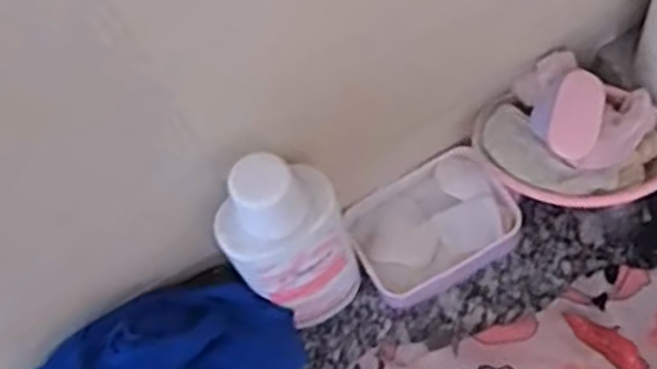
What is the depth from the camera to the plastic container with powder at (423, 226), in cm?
71.0
